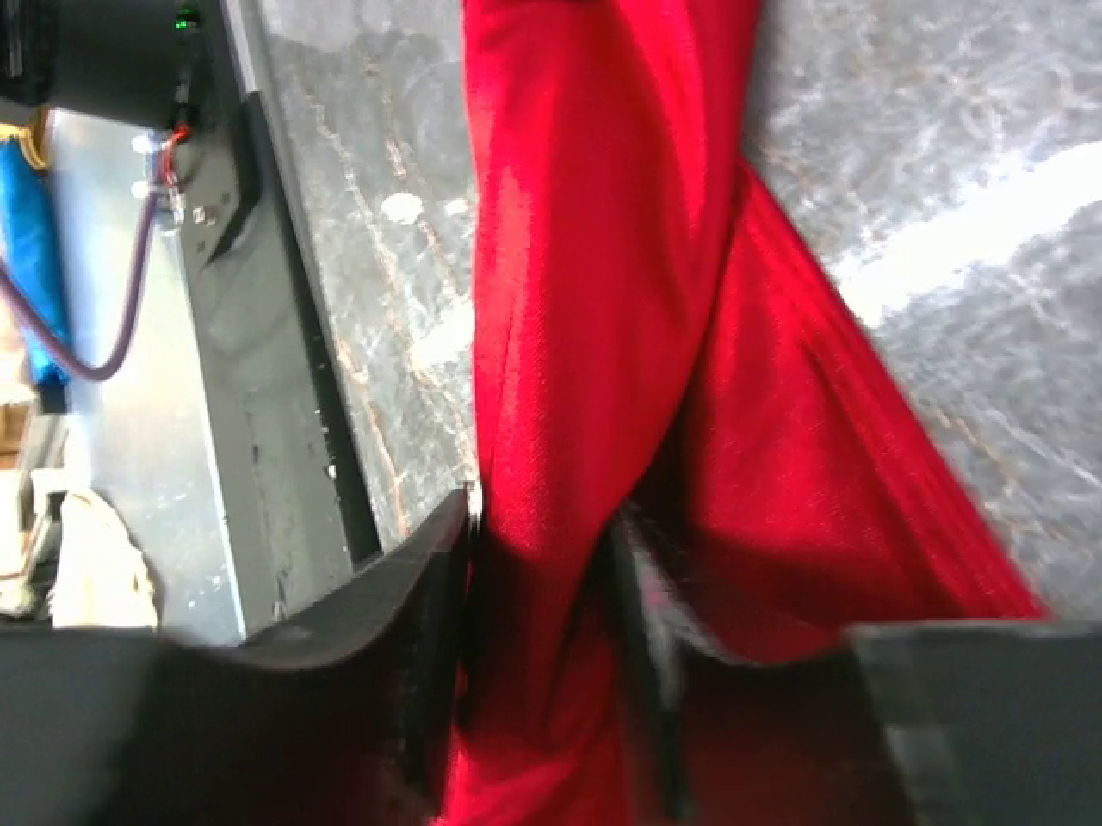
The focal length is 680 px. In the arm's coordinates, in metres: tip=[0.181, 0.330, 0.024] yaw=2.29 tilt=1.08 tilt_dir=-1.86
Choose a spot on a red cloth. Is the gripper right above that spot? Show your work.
Red cloth: at (663, 331)
Spot straight below the gripper: (587, 500)
Error right in the image ≈ 0.034 m
Error up in the image ≈ 0.036 m
Image right, in the arm's axes = (cos(yaw), sin(yaw)) = (cos(2.29), sin(2.29)) = (-0.659, 0.752)
Image up, in the arm's axes = (-sin(yaw), cos(yaw)) = (-0.752, -0.659)
Move = error right × image right + error up × image up = 0.034 × (-0.659, 0.752) + 0.036 × (-0.752, -0.659) = (-0.049, 0.002) m
Target = tip + move = (0.181, 0.330) + (-0.049, 0.002) = (0.132, 0.332) m
Distance to move = √((-0.049)² + 0.002²) = 0.049 m
Lined up (within 0.02 m)? 0.049 ≥ 0.02, so no
